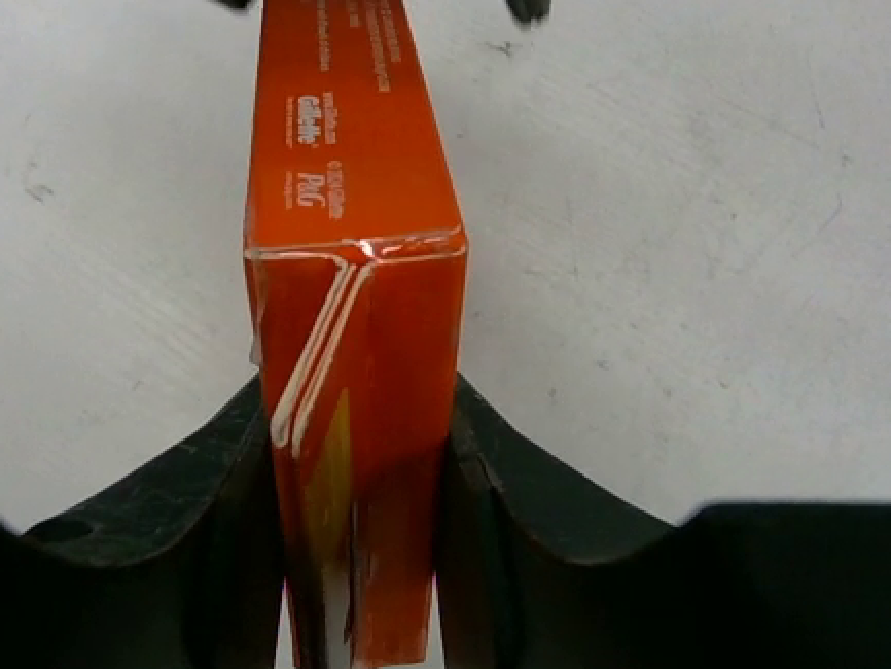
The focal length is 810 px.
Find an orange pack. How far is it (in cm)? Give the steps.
Location: (354, 250)
Edge pixels: (252, 307), (459, 307)
Apparent size = 459 - 252 = 207 px
True size ≈ 2.3 cm
Depth = focal length × true size / apparent size = 810 × 2.3 / 207 = 9.0 cm
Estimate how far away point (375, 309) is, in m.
0.089
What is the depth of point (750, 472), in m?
0.265
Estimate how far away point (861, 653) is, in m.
0.030
